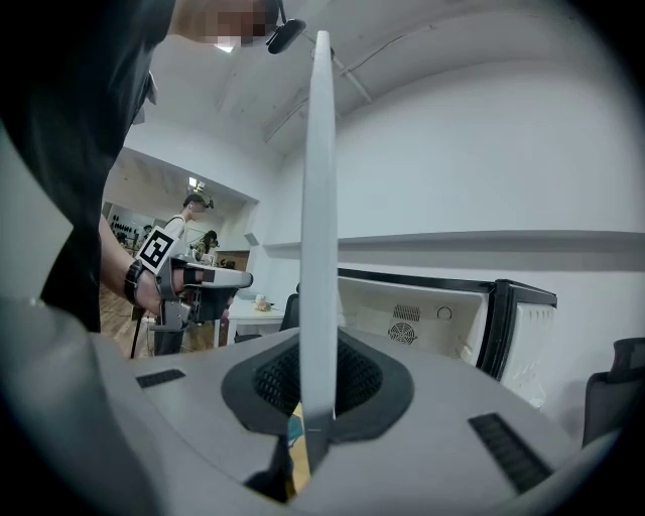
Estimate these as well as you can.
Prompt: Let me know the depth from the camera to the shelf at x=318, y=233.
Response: 2.7 inches

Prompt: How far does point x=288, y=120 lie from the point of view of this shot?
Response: 63.1 inches

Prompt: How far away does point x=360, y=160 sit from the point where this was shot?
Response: 43.3 inches

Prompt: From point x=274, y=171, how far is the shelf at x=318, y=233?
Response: 105.2 inches

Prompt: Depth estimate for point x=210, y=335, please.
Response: 65.5 inches

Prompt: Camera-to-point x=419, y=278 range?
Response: 11.1 inches

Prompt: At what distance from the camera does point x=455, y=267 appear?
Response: 24.2 inches

